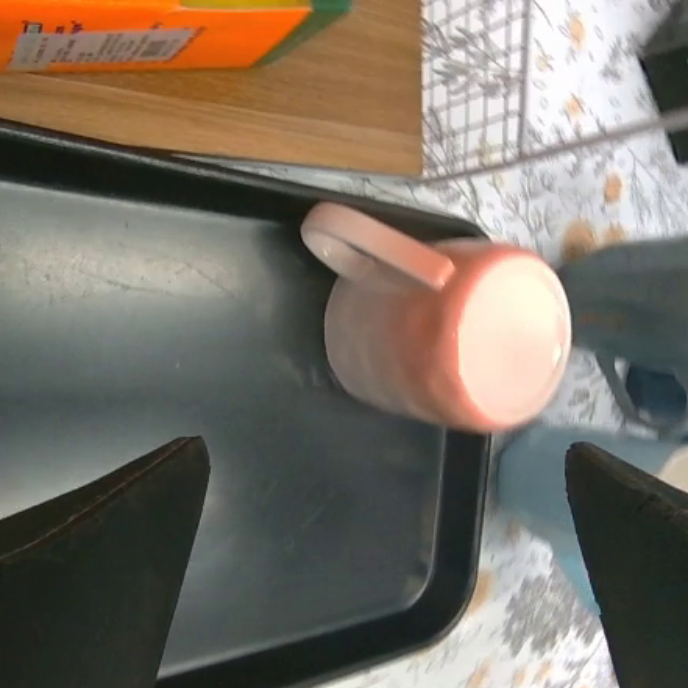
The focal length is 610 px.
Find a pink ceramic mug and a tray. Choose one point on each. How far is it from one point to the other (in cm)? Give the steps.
Pink ceramic mug: at (450, 334), depth ≈ 24.0 cm
Tray: at (109, 300), depth ≈ 24.5 cm
Offset in the image plane ≈ 13.7 cm
Depth offset = 24.5 - 24.0 = 0.5 cm
Total distance = sqrt(offset in the image plane^2 + depth offset^2) = sqrt(13.7^2 + 0.5^2) = 13.7 cm
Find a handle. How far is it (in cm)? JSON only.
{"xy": [345, 237], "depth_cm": 25.5}
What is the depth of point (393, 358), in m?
0.264
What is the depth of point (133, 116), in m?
0.229
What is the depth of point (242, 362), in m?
0.283
